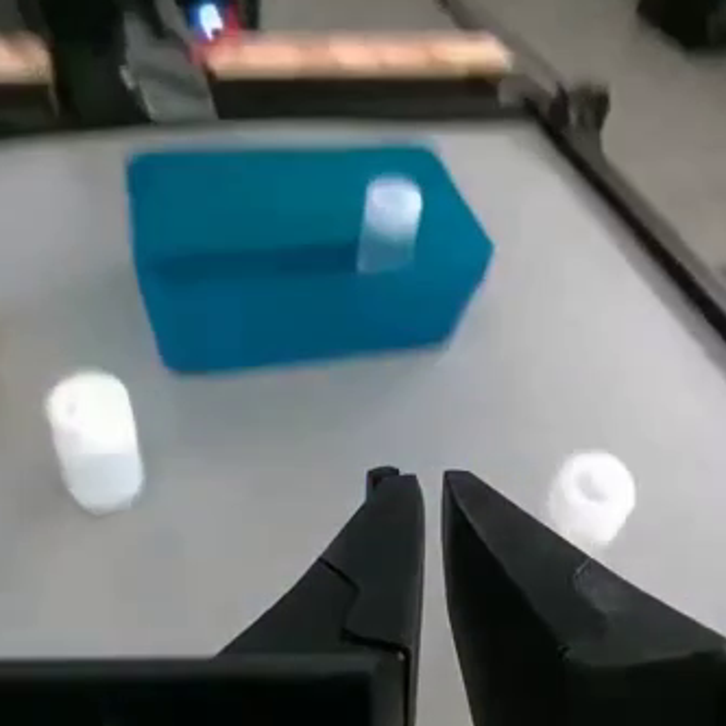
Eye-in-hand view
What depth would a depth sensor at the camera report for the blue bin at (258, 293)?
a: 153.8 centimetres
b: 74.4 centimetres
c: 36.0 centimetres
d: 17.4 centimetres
c
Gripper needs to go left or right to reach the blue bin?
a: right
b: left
b
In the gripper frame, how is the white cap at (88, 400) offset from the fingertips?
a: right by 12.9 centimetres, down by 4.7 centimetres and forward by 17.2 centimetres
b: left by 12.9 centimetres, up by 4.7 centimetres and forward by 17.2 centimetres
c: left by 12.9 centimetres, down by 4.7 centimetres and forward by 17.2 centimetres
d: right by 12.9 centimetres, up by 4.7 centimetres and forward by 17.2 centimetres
c
